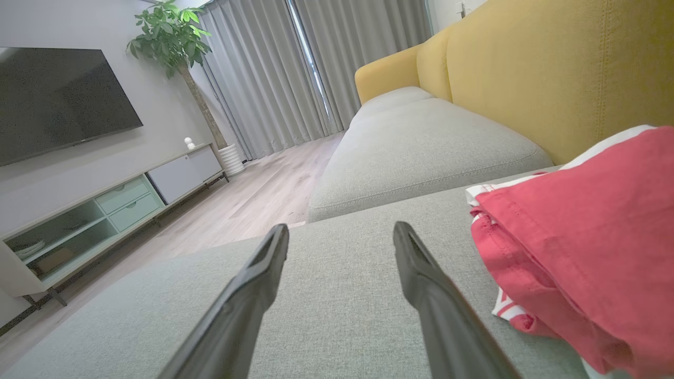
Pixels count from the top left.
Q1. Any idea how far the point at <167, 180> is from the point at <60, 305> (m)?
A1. 1.16

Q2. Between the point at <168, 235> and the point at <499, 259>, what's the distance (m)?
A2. 2.34

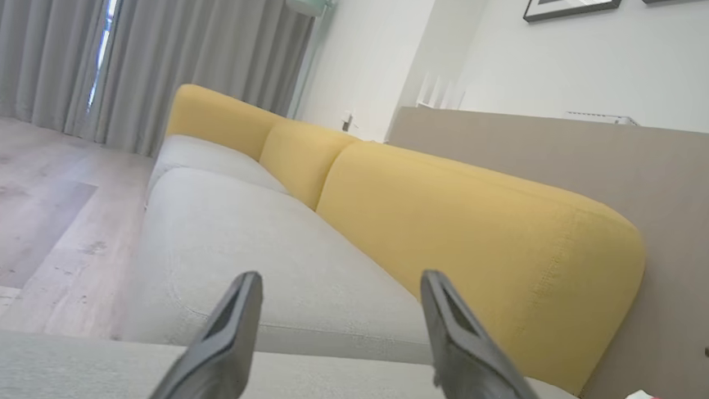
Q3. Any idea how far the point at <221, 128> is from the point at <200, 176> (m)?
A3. 1.42

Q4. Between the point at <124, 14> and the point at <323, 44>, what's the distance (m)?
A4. 1.49

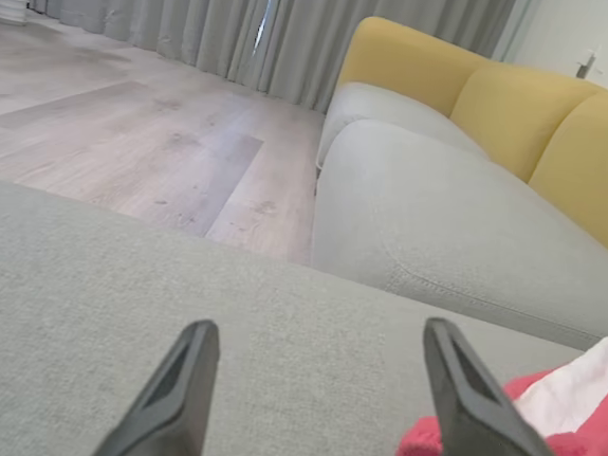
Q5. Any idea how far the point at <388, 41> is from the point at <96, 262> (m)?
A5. 2.64

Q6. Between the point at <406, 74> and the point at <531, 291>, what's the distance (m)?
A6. 2.28

